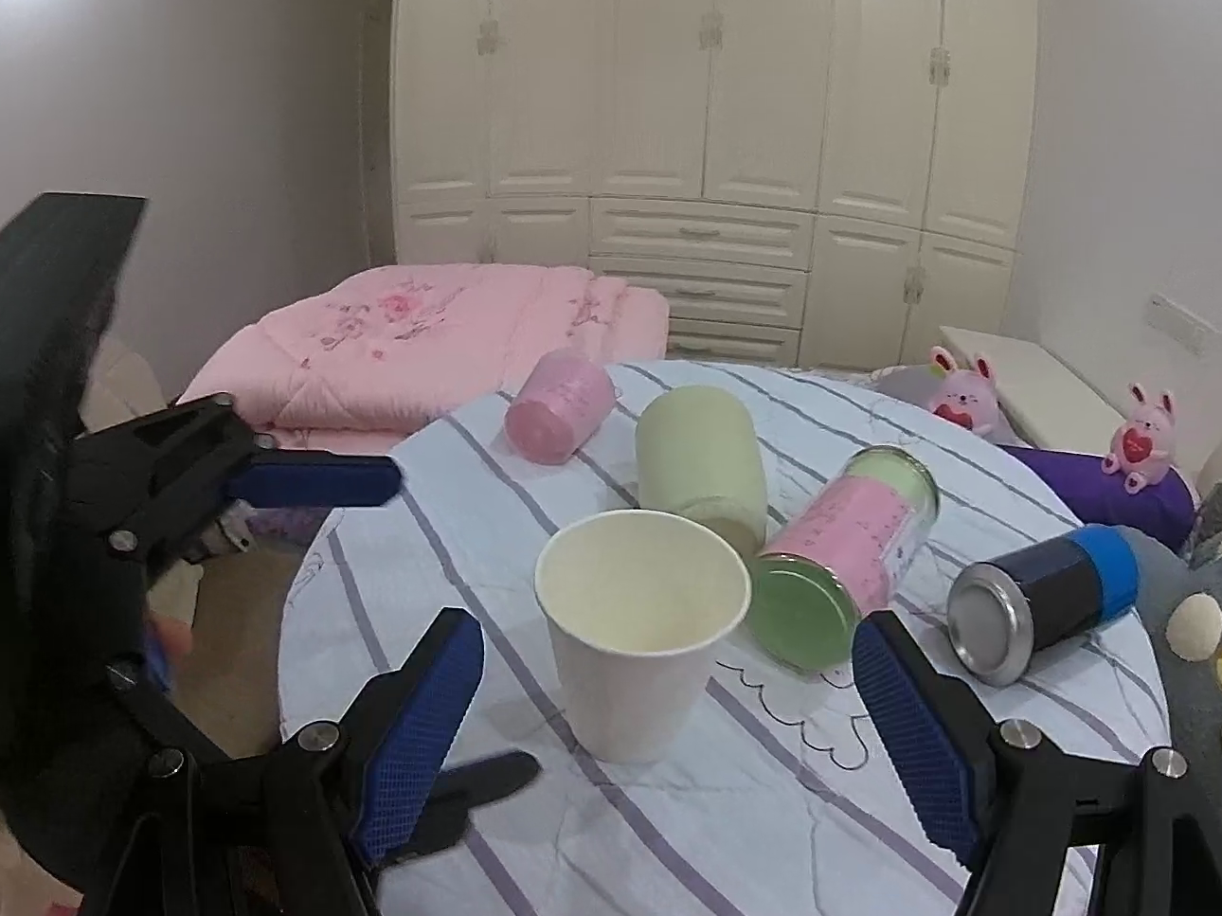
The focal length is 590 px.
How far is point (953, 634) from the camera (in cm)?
27.3
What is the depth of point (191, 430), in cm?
13.5
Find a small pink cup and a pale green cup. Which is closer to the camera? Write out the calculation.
Small pink cup: at (558, 406), depth ≈ 39.8 cm
Pale green cup: at (700, 454), depth ≈ 31.9 cm
Compare the depths: 31.9 < 39.8
Closer: pale green cup
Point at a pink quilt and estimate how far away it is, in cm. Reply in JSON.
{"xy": [421, 340], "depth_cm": 105.2}
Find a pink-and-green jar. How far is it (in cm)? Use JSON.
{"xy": [847, 548], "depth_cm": 25.2}
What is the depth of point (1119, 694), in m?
0.23
